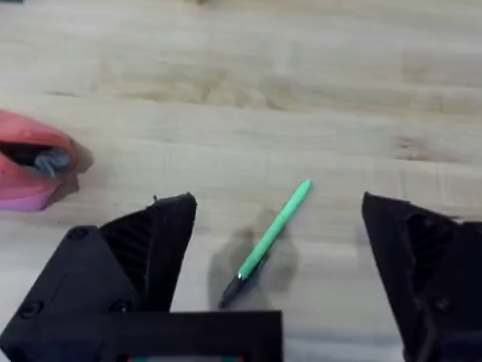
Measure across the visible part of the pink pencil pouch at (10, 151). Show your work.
True size ≈ 8.7 cm
Edges: (1, 208), (16, 114)
Size in pixels = √((16 - 1)² + (208 - 114)²) = 95 px
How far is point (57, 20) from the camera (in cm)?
41.4
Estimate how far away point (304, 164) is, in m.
0.374
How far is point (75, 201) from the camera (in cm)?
35.3
